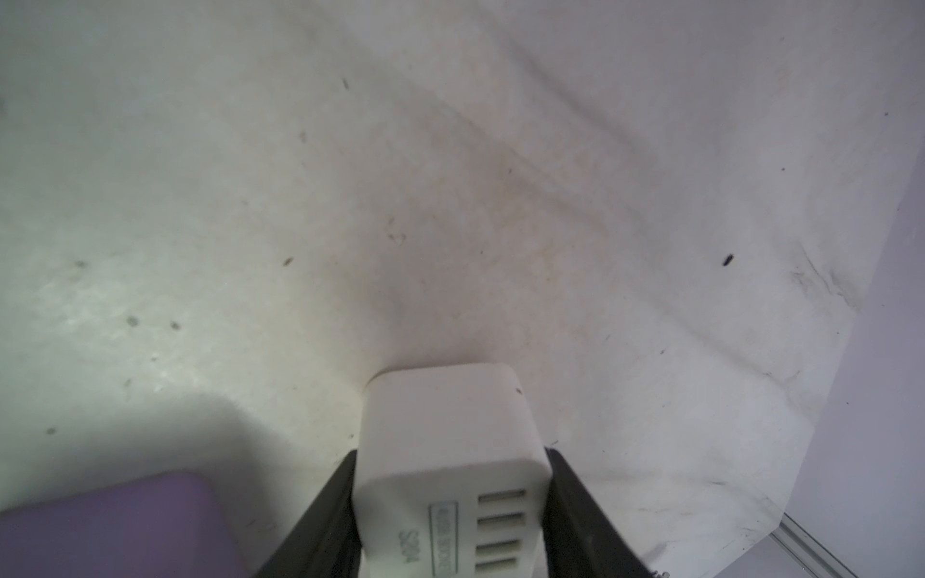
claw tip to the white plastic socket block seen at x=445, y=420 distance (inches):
0.9
